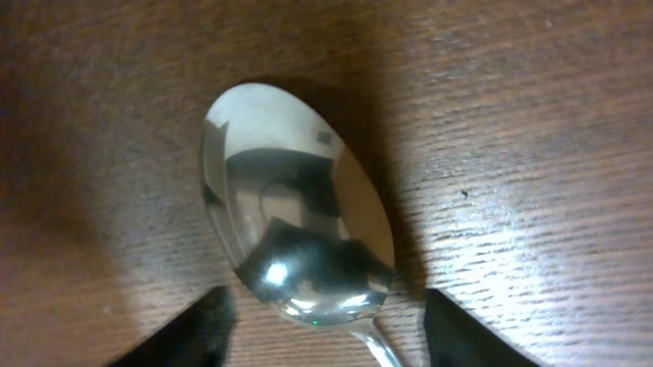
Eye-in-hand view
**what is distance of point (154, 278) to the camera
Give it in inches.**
Approximately 4.0 in.

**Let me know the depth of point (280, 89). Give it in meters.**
Approximately 0.077 m.

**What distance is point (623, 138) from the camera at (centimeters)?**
Approximately 7.9 cm.

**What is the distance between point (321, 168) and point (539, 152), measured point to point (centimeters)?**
Approximately 5.4 cm.

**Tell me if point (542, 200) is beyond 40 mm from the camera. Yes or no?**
Yes.

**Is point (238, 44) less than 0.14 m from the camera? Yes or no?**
Yes.

